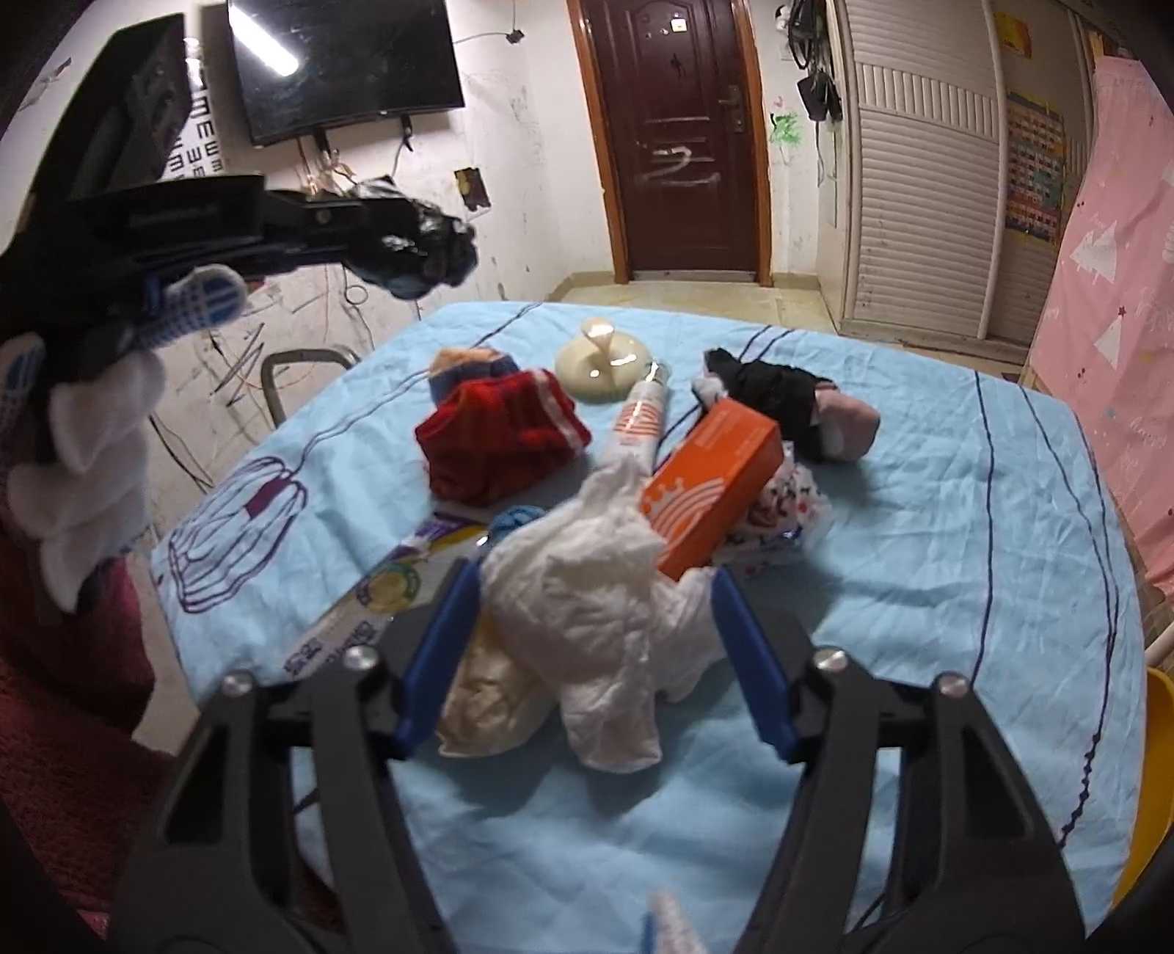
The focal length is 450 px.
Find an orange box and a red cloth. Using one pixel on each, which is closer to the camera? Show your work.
Orange box: pixel (723, 465), depth ≈ 13.7 cm
Red cloth: pixel (507, 432), depth ≈ 19.7 cm
Depths: 13.7 < 19.7
Closer to the camera: orange box
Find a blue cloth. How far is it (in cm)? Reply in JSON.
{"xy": [972, 548], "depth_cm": 14.2}
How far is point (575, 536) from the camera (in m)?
0.109
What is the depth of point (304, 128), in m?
0.718
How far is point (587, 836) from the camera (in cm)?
9.6
